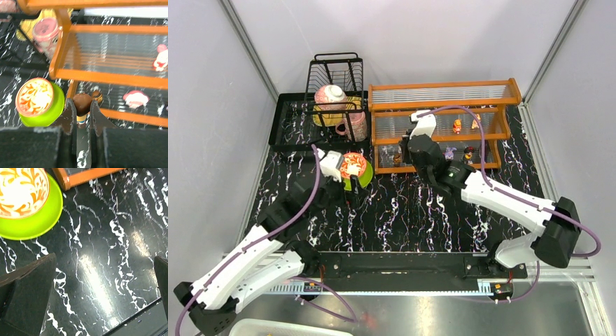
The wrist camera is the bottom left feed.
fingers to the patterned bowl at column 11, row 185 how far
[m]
0.266m

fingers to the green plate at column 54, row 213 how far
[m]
0.219m

